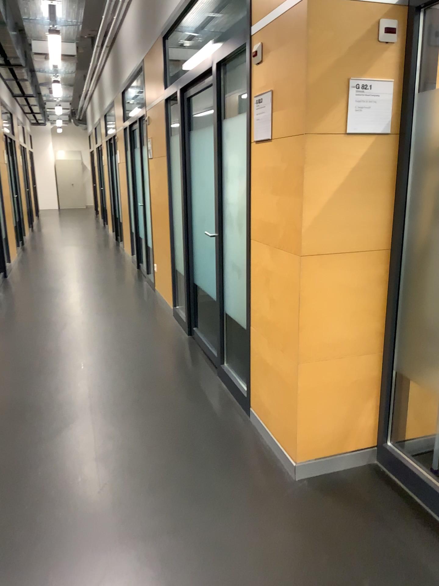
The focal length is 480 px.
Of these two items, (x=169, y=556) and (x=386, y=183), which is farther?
(x=386, y=183)

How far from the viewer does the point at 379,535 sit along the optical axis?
1963mm

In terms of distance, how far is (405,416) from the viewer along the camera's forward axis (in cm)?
243

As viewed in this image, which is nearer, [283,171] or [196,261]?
[283,171]

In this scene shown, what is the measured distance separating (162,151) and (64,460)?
3.13 meters

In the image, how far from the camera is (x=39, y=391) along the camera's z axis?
3260 mm

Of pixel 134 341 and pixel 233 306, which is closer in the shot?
pixel 233 306

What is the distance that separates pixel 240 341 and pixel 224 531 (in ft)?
4.14

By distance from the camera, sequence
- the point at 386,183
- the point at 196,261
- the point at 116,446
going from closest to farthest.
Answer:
the point at 386,183
the point at 116,446
the point at 196,261

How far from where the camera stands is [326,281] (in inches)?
84.6

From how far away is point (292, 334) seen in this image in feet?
7.13

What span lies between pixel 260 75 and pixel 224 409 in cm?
190

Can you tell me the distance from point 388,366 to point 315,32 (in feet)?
4.91

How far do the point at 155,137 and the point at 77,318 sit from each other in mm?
1962

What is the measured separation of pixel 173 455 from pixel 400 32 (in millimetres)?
2215

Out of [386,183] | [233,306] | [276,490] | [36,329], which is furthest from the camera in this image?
[36,329]

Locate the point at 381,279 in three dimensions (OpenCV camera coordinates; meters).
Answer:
(0.75, -0.03, 2.22)

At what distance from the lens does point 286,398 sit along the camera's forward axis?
2.25 meters

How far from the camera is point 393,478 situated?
2268 millimetres

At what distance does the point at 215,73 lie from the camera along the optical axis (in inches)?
122

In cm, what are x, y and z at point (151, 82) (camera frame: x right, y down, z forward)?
(-65, -196, 466)

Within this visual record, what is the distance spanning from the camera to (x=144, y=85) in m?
4.90

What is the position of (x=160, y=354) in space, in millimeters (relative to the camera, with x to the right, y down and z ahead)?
(-470, 547, 3889)
